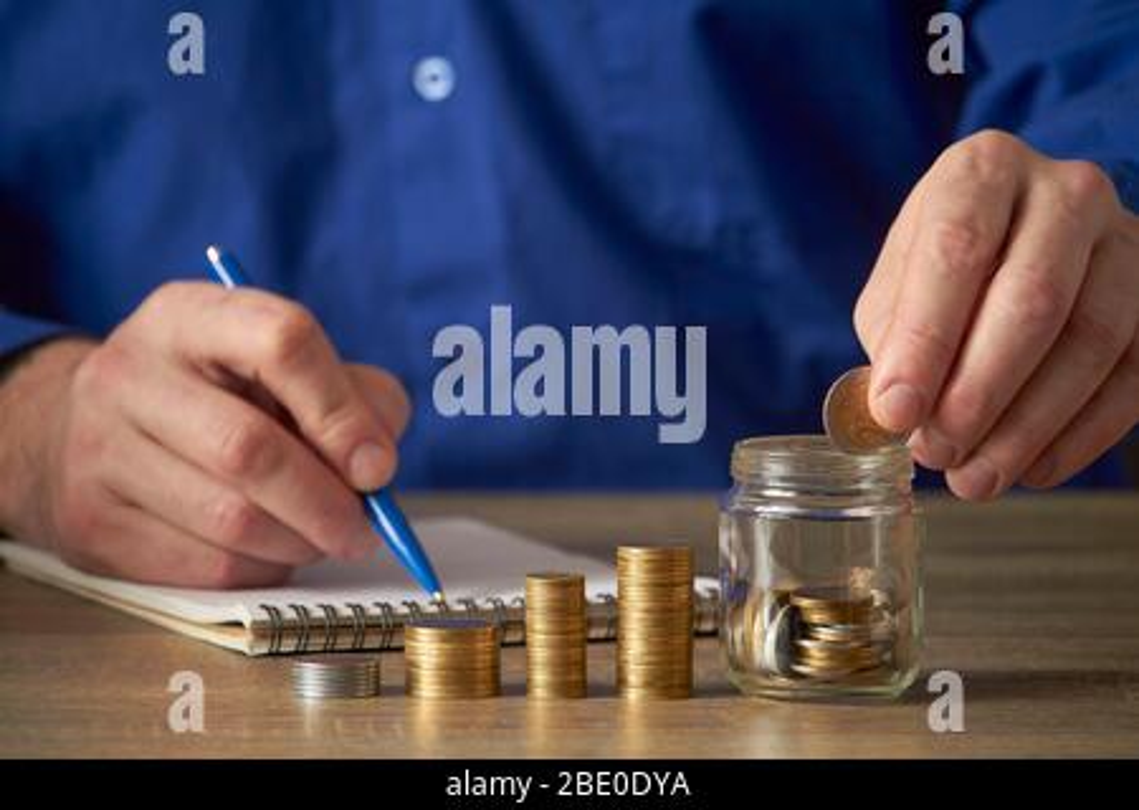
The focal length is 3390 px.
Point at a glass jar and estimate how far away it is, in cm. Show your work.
Position in the image: (821, 570)
Edges: (811, 436), (826, 697)
Size in the image = √((826 − 811)² + (697 − 436)²) = 261 px
Physical size ≈ 7.1 cm
Distance from the camera = focal length × physical size / size in the image = 3390 × 7.1 / 261 = 92.2 cm
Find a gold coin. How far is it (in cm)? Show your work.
Position in the image: (854, 416)
Edges: (841, 378), (869, 451)
Size in the image = √((869 − 841)² + (451 − 378)²) = 78 px
Physical size ≈ 2.2 cm
Distance from the camera = focal length × physical size / size in the image = 3390 × 2.2 / 78 = 95.6 cm
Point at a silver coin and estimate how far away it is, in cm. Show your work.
Position in the image: (337, 677)
Edges: (294, 677), (378, 677)
Size in the image = 378 − 294 = 84 px
Physical size ≈ 2.3 cm
Distance from the camera = focal length × physical size / size in the image = 3390 × 2.3 / 84 = 92.8 cm
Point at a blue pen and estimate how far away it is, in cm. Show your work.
Position in the image: (373, 499)
Edges: (211, 246), (441, 601)
Size in the image = √((441 − 211)² + (601 − 246)²) = 423 px
Physical size ≈ 13.3 cm
Distance from the camera = focal length × physical size / size in the image = 3390 × 13.3 / 423 = 106.6 cm
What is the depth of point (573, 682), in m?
0.921
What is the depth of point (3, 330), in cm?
131.3
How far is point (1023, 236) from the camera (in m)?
0.963
